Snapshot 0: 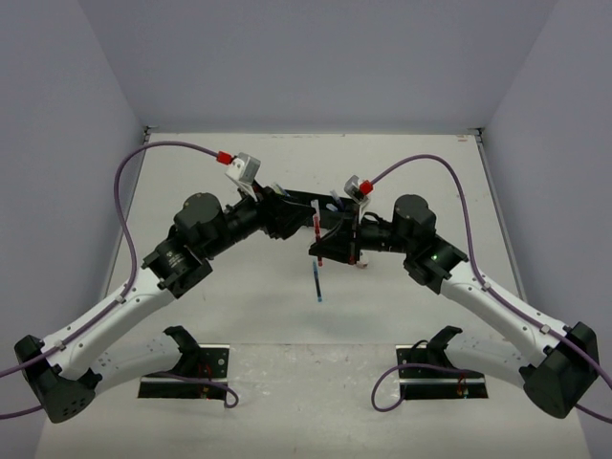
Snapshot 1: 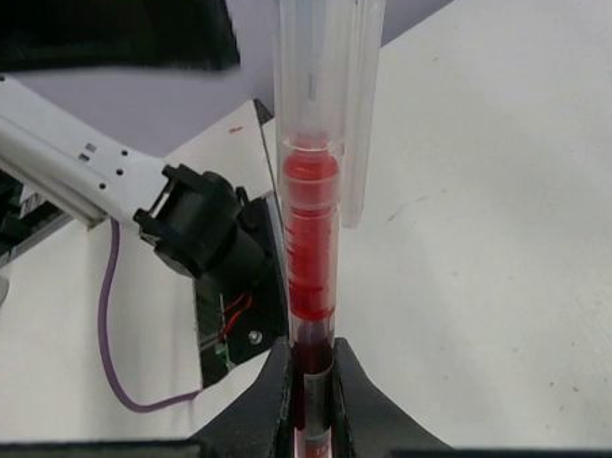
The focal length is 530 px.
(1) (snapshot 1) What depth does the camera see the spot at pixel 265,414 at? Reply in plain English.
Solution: About 8.7 cm from the camera.
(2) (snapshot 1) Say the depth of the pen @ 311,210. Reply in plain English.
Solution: Approximately 8.6 cm.
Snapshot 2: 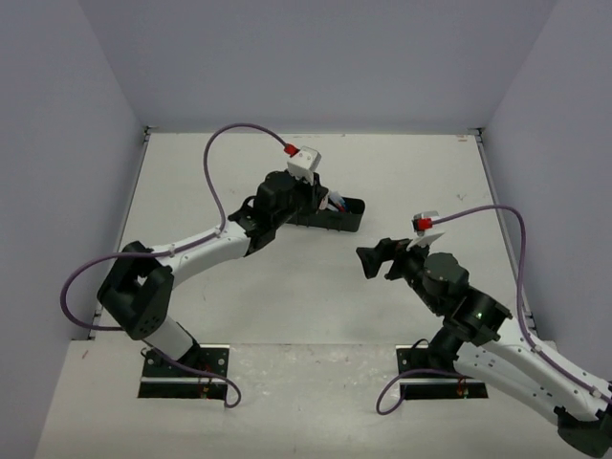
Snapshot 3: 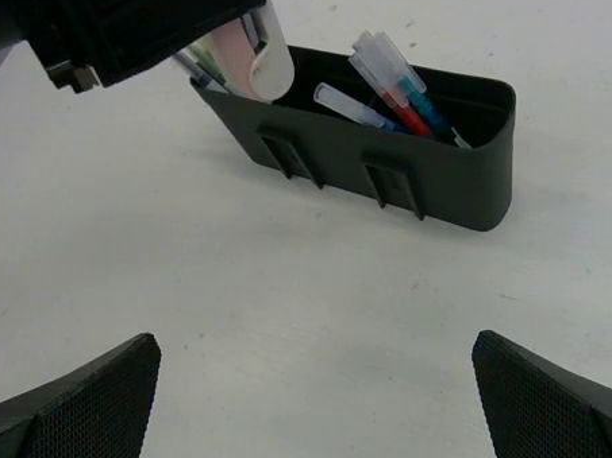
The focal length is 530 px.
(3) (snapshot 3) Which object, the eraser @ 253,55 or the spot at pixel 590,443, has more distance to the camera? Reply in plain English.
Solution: The eraser @ 253,55 is deeper.
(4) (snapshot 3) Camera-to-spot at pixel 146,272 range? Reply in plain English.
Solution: Maybe 46.7 cm.
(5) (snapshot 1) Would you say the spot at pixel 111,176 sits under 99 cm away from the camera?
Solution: Yes.
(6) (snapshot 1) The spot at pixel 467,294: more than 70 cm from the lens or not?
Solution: No.
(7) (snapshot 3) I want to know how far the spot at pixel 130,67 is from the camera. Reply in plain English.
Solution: Depth: 23.0 cm.
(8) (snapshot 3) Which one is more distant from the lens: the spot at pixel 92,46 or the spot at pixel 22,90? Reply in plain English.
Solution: The spot at pixel 22,90 is further away.
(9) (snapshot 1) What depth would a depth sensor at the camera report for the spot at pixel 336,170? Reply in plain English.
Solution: The depth is 8.2 cm.
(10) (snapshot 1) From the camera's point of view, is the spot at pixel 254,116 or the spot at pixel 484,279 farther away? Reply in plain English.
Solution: The spot at pixel 254,116 is further.
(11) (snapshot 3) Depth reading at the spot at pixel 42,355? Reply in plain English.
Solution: It's 46.4 cm away.
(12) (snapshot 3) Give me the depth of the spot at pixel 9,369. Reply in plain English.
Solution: Roughly 47.0 cm from the viewpoint.
